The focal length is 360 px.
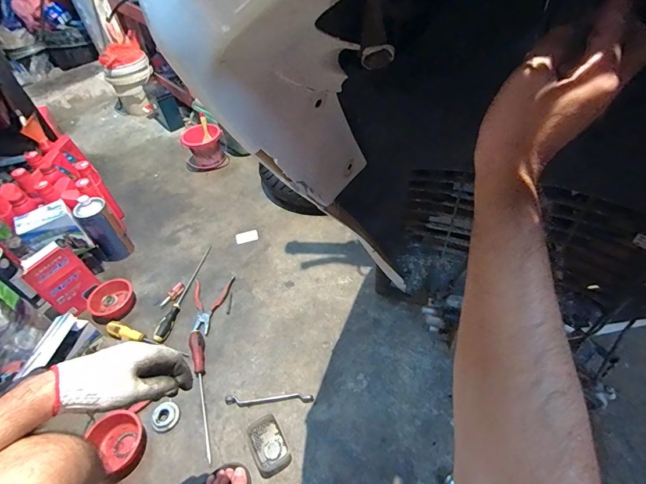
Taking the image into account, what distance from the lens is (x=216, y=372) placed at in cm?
89.0

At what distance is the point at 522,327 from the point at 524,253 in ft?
0.160

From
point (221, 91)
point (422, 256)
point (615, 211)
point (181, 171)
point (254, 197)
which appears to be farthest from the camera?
point (181, 171)

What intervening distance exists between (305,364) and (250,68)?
783 mm

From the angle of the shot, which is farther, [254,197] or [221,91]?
[254,197]

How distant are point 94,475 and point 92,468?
0.035 ft

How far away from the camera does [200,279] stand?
1.098 m

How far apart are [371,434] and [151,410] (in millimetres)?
510

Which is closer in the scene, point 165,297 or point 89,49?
point 165,297

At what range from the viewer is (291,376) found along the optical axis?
2.838 feet

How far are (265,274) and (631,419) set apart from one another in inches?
36.69

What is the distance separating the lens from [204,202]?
1.369 metres

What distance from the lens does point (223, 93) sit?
203 millimetres

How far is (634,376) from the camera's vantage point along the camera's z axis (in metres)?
0.825

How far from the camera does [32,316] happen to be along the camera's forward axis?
2.968 feet

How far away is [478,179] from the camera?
282 millimetres

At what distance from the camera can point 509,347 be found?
235mm

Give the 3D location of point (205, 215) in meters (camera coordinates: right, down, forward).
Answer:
(-0.429, -0.099, 1.319)

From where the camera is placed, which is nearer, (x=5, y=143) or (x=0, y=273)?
(x=0, y=273)

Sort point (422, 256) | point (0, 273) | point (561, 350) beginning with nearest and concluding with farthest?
point (561, 350) < point (422, 256) < point (0, 273)

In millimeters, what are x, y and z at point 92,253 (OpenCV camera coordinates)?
(-724, 36, 1129)

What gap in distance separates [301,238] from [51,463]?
2.959ft

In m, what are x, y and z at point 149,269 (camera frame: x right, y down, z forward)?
(-0.564, 0.089, 1.166)
